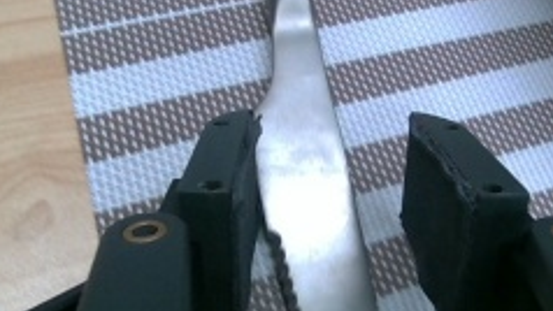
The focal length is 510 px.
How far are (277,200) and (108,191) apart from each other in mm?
38

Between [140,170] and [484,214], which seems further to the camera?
[140,170]

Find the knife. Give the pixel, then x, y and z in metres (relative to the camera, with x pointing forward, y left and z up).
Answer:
[303,152], at (0.100, -0.005, 0.001)

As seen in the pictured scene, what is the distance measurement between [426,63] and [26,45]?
0.322 ft

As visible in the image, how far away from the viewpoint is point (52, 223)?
4.16 inches

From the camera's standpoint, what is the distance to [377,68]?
12.8 centimetres

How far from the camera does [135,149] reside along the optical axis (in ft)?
0.372

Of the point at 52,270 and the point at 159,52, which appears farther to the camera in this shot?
the point at 159,52

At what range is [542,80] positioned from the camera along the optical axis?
0.131 metres

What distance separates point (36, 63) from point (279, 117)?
0.198 ft

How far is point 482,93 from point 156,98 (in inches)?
3.20

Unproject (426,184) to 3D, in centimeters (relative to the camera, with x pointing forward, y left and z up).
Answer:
(8.7, -2.6, -0.5)

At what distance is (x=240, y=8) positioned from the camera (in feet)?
0.430

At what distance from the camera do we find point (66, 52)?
12.1 cm

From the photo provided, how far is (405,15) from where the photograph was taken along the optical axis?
0.135 metres

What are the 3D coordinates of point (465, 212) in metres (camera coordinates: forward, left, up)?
(0.072, -0.027, -0.008)

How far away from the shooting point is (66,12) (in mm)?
126

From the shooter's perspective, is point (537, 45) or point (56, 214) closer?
point (56, 214)
